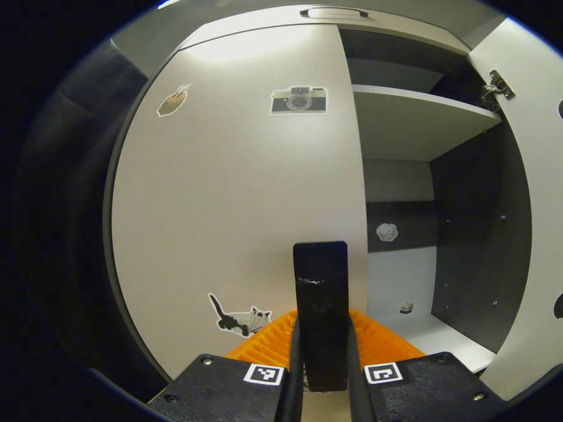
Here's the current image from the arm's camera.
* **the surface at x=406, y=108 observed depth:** 19.2 cm.
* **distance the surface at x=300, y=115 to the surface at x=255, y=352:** 18.0 cm.
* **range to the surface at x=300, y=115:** 15.0 cm.
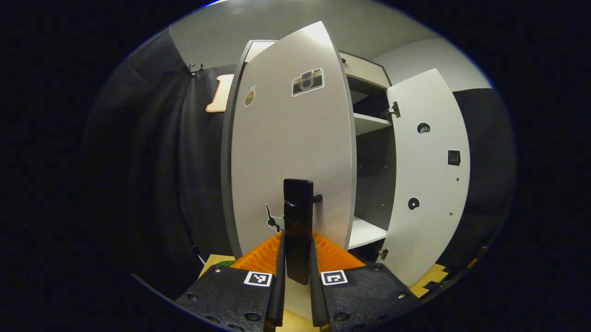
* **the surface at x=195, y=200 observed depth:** 62.7 cm.
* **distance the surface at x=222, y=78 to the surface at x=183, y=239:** 103.0 cm.
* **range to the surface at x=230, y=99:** 27.7 cm.
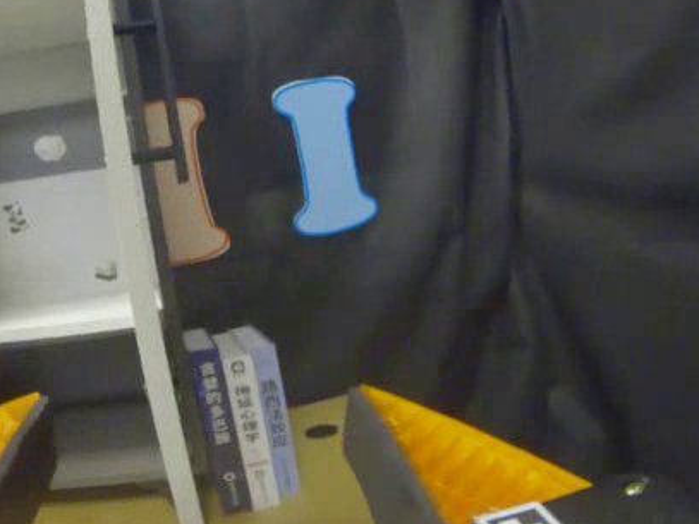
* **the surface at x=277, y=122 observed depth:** 83.0 cm.
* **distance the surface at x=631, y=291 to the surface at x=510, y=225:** 26.5 cm.
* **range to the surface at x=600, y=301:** 87.7 cm.
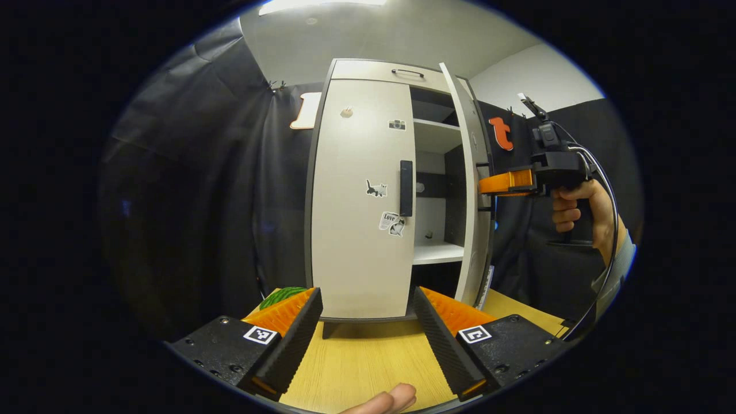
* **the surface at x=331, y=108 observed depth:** 41.2 cm.
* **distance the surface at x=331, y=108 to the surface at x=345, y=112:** 4.2 cm.
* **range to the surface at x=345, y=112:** 41.6 cm.
